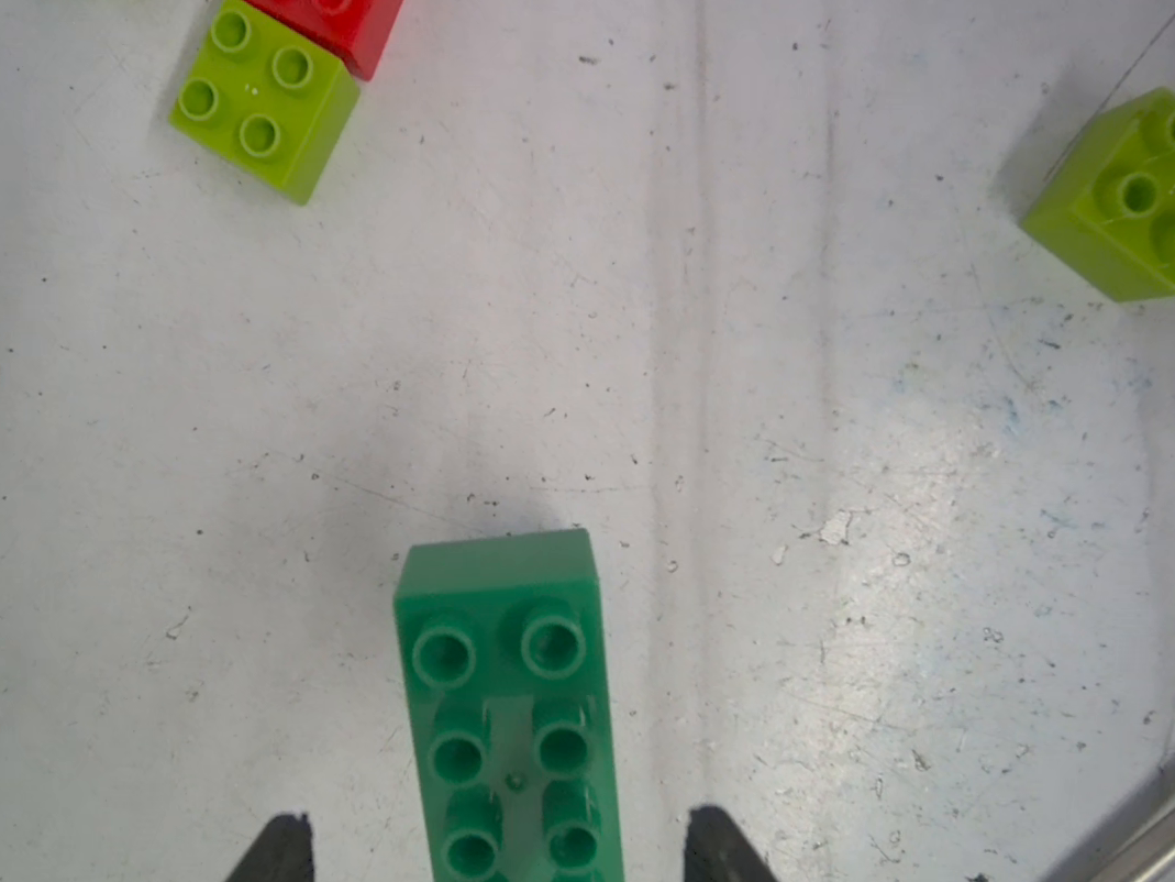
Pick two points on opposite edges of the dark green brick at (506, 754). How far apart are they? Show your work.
Real span ≈ 3.1 cm
Endpoints: (415, 763), (610, 744)
Span in pixels = √((610 − 415)² + (763 − 744)²) = 196 px
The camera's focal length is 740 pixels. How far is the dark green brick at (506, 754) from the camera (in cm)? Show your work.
Depth = focal length × real span ÷ span in pixels = 740 × 3.1 ÷ 196 = 11.7 cm
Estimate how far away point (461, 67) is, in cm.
17.9
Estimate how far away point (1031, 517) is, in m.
0.18
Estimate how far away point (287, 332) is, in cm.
18.5
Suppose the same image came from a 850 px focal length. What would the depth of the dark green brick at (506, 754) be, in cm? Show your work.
Depth = focal length × real span ÷ span in pixels = 850 × 3.1 ÷ 196 = 13.4 cm
